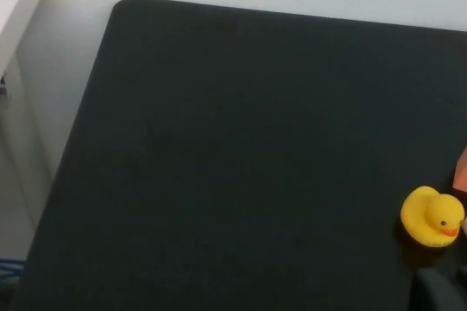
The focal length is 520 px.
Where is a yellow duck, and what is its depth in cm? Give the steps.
Position in the image: (432, 215)
Endpoints: (402, 206), (458, 228)
Apparent span = √((458 - 402)² + (228 - 206)²) = 60 px
Actual span ≈ 4.8 cm
Distance from the camera = focal length × actual span / apparent span = 520 × 4.8 / 60 = 41.6 cm
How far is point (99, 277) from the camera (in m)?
0.390
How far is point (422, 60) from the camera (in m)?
0.622
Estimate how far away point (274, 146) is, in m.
0.499
